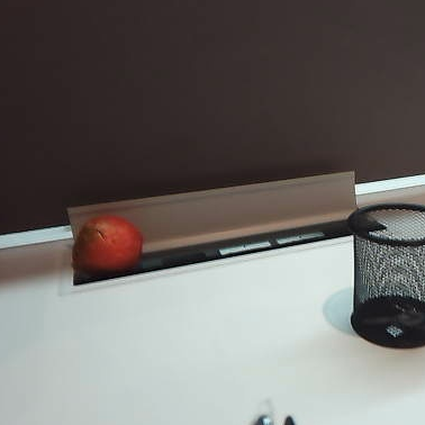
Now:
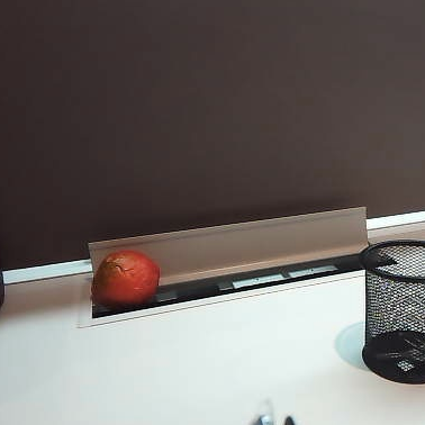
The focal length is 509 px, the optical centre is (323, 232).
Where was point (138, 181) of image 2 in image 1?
[118, 144]
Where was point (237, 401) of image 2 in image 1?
[224, 368]
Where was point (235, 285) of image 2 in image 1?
[221, 251]
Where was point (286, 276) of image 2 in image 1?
[273, 242]
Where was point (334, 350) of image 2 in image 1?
[322, 315]
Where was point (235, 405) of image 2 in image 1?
[221, 371]
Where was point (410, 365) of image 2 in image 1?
[399, 330]
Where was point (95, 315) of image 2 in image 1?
[76, 282]
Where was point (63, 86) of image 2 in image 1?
[35, 42]
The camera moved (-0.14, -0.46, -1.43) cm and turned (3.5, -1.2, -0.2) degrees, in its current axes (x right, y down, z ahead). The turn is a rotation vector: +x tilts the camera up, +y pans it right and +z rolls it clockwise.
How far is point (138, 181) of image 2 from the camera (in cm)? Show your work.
Match in image 1: (118, 144)
Lens distortion: small
With the camera's turn undone = (118, 144) rotated by (-3.5, 1.2, 0.2) degrees = (132, 176)
Shift in x = 132 - 138 = -6 px, too small to triangulate
Depth ≈ 64.0 cm
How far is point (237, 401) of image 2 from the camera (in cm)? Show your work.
Match in image 1: (224, 368)
Lens distortion: small
With the camera's turn undone = (224, 368) rotated by (-3.5, 1.2, 0.2) degrees = (233, 401)
Shift in x = 233 - 237 = -4 px, too small to triangulate
Depth ≈ 41.4 cm
